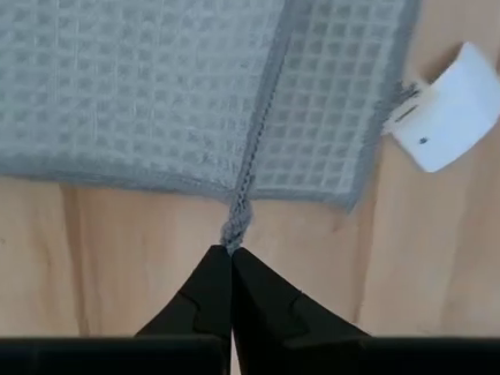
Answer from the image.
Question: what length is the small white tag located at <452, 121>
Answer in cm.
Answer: 4.8 centimetres

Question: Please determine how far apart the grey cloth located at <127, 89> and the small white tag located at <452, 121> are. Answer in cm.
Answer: 13.7 centimetres

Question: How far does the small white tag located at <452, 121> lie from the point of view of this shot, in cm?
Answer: 15.8 centimetres

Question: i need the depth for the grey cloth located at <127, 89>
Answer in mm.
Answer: 137 millimetres

